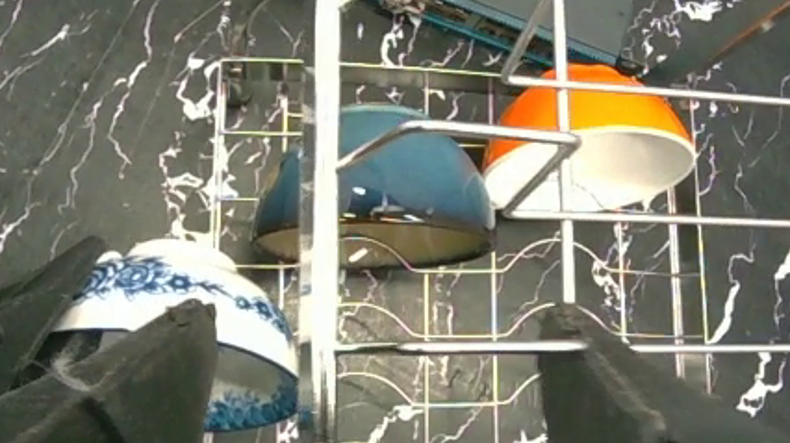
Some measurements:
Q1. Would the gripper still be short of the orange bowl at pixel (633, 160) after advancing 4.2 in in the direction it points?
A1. yes

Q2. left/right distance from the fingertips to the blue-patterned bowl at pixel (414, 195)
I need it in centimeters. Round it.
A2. Maybe 1 cm right.

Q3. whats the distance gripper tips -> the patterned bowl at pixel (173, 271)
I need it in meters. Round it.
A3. Close to 0.17 m.

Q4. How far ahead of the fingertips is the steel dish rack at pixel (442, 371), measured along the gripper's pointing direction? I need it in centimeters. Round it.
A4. 17 cm.

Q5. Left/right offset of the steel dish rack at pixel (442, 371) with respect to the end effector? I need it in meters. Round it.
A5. 0.03 m right.

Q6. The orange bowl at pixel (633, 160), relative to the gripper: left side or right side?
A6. For the orange bowl at pixel (633, 160), it's right.

